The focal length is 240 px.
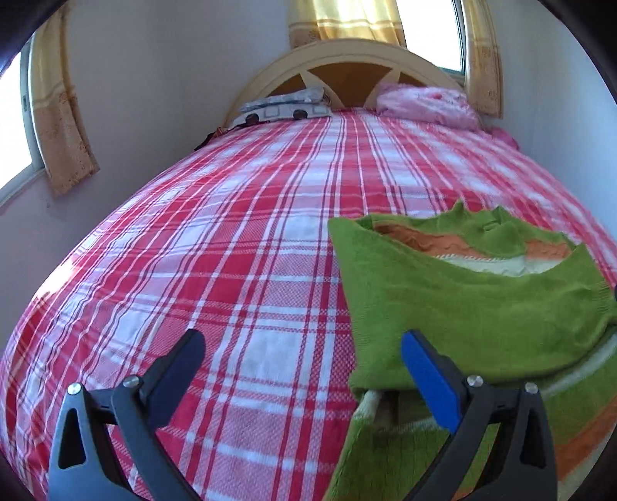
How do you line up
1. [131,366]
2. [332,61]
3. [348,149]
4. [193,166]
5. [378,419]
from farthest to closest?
[332,61], [193,166], [348,149], [131,366], [378,419]

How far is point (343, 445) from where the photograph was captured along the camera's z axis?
102 mm

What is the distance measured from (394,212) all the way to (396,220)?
50 mm

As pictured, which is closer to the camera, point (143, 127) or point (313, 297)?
point (313, 297)

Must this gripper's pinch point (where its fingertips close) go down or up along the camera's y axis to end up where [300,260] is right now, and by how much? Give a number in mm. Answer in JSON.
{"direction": "up", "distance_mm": 37}

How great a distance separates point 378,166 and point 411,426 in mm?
441

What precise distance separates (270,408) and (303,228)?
203 millimetres

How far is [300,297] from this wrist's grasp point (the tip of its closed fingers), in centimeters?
7.7

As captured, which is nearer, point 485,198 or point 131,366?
point 131,366

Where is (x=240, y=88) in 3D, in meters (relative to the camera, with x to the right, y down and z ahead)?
(-0.447, -1.270, 1.323)

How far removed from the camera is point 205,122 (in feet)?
5.01

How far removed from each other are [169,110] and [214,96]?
0.42 m

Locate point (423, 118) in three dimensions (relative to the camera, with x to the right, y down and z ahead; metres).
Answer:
(0.597, -0.708, 0.886)

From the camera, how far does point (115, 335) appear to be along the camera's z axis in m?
0.19

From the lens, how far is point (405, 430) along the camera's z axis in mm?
107

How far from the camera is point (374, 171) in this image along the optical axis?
402 millimetres

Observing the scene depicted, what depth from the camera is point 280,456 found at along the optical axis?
0.11 meters

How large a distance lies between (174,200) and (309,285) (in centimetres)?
37.3

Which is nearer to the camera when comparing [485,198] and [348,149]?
[485,198]

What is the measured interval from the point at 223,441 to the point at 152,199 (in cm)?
53.7

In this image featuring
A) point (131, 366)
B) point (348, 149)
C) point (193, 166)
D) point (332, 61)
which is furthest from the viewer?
point (332, 61)

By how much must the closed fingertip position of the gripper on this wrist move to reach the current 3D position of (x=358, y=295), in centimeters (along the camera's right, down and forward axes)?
(4.2, -1.1, 3.7)

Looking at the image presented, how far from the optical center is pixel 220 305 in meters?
0.21

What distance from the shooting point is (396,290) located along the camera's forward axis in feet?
0.53

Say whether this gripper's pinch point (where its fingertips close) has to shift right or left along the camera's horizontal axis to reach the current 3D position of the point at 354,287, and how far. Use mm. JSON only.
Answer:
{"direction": "right", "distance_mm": 40}

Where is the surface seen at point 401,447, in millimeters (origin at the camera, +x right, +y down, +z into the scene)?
(59, 110, 99)

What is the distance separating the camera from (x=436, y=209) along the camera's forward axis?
0.937 ft
